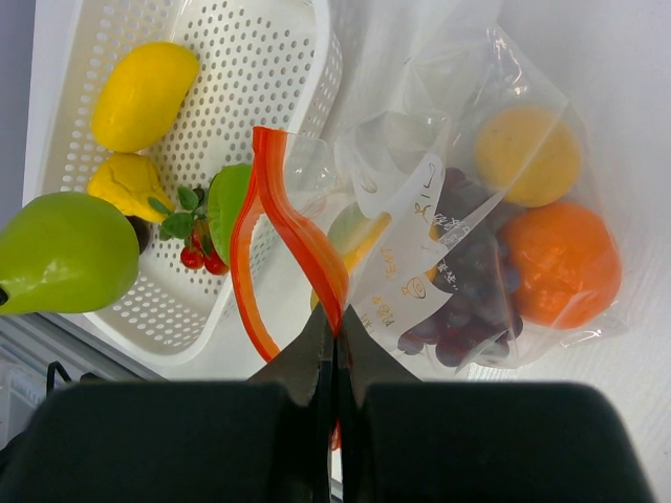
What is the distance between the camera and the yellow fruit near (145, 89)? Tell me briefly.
The camera is separated from the yellow fruit near (145, 89) by 36.2 cm.
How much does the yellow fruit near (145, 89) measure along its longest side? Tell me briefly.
Physically, the yellow fruit near (145, 89) is about 11.1 cm in length.
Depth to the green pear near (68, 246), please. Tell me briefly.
The z-distance from the camera to the green pear near (68, 246) is 22.1 cm.
